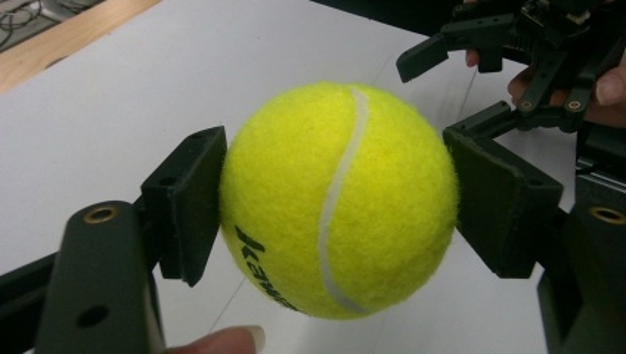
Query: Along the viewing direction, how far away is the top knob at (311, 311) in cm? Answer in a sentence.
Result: I don't see any top knob in this image.
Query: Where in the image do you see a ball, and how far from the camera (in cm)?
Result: (338, 199), 7.1 cm
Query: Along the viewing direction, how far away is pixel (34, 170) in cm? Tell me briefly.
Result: About 25.3 cm.
